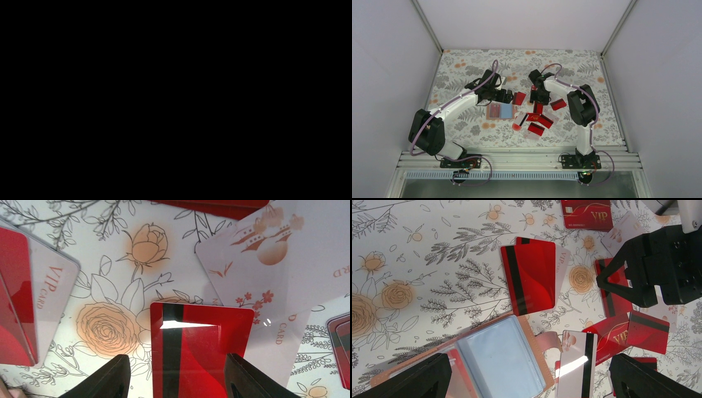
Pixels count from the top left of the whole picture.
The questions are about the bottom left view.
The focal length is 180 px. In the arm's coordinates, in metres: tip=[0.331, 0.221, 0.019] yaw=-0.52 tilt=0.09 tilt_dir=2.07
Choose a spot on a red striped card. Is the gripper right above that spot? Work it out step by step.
Red striped card: at (202, 340)
Where the gripper would land: (180, 351)
Gap right in the picture ≈ 0.012 m
Gap up in the picture ≈ 0.008 m
Picture right, in the arm's axes = (cos(yaw), sin(yaw)) = (cos(-0.52), sin(-0.52)) = (0.868, -0.497)
Picture up, in the arm's axes = (-sin(yaw), cos(yaw)) = (0.497, 0.868)
Move = gap right × picture right + gap up × picture up = 0.012 × (0.868, -0.497) + 0.008 × (0.497, 0.868) = (0.014, 0.001) m
Target = tip + move = (0.331, 0.221) + (0.014, 0.001) = (0.345, 0.222) m
Length of the move = √(0.014² + 0.001²) = 0.014 m
Lined up (within 0.02 m)? 0.014 < 0.02, so yes
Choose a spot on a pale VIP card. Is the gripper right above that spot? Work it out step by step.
Pale VIP card: at (49, 291)
Where the gripper would land: (180, 351)
Gap right in the picture ≈ -0.071 m
Gap up in the picture ≈ 0.038 m
Picture right, in the arm's axes = (cos(yaw), sin(yaw)) = (cos(-0.52), sin(-0.52)) = (0.868, -0.497)
Picture up, in the arm's axes = (-sin(yaw), cos(yaw)) = (0.497, 0.868)
Move = gap right × picture right + gap up × picture up = -0.071 × (0.868, -0.497) + 0.038 × (0.497, 0.868) = (-0.043, 0.068) m
Target = tip + move = (0.331, 0.221) + (-0.043, 0.068) = (0.288, 0.289) m
Length of the move = √((-0.043)² + 0.068²) = 0.080 m
Lined up (within 0.02 m)? 0.080 ≥ 0.02, so no
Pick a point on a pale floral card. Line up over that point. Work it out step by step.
Pale floral card: at (280, 253)
Where the gripper would land: (180, 351)
Gap right in the picture ≈ 0.045 m
Gap up in the picture ≈ 0.056 m
Picture right, in the arm's axes = (cos(yaw), sin(yaw)) = (cos(-0.52), sin(-0.52)) = (0.868, -0.497)
Picture up, in the arm's axes = (-sin(yaw), cos(yaw)) = (0.497, 0.868)
Move = gap right × picture right + gap up × picture up = 0.045 × (0.868, -0.497) + 0.056 × (0.497, 0.868) = (0.067, 0.026) m
Target = tip + move = (0.331, 0.221) + (0.067, 0.026) = (0.398, 0.247) m
Length of the move = √(0.067² + 0.026²) = 0.072 m
Lined up already (within 0.02 m)? 0.072 ≥ 0.02, so no
